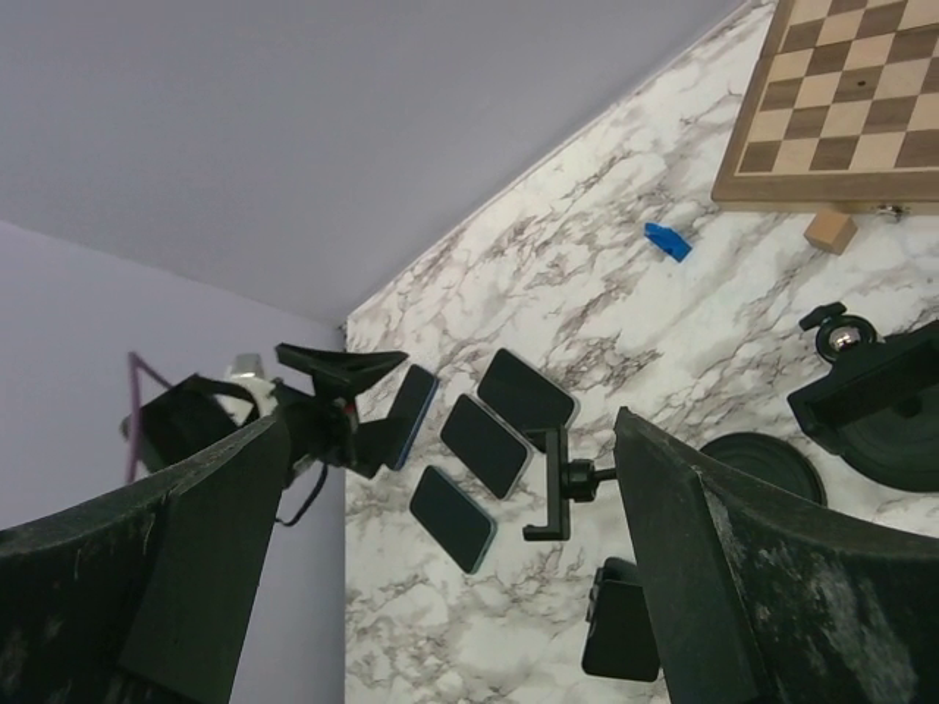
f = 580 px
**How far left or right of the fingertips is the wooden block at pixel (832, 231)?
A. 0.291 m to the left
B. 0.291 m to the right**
B. 0.291 m to the right

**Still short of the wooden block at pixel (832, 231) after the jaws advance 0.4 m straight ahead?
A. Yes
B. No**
B. No

